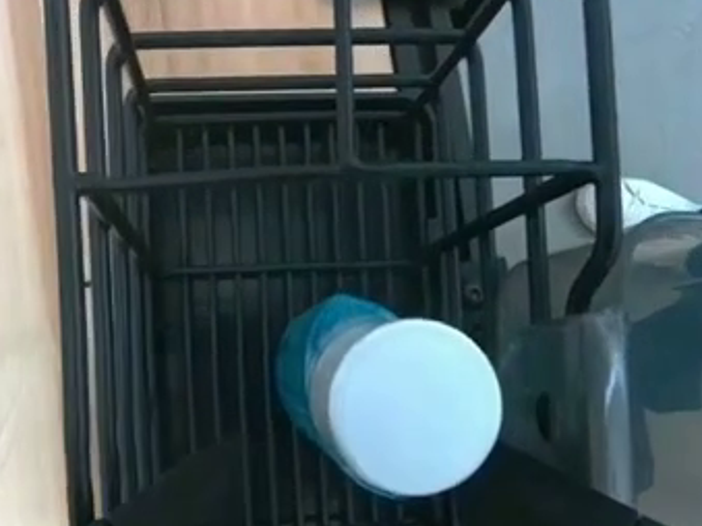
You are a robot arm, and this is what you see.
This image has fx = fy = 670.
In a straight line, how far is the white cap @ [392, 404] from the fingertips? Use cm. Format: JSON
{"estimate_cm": 3.0}

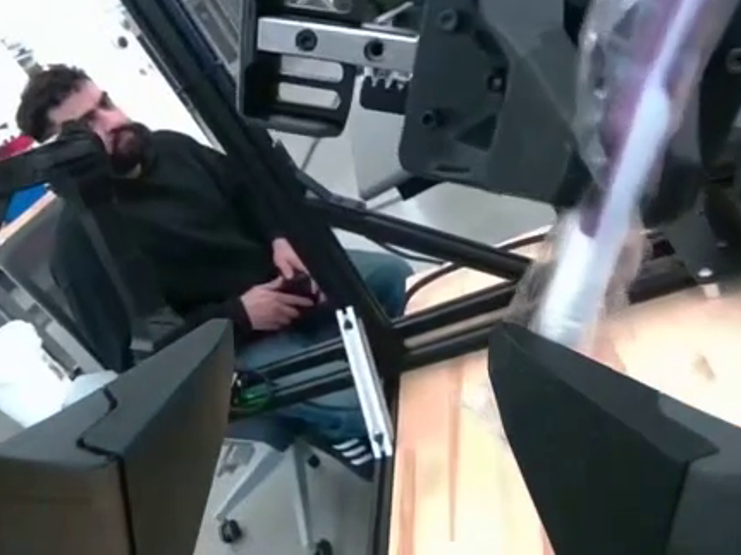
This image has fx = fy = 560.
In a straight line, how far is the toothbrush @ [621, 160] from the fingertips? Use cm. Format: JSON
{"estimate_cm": 5.5}

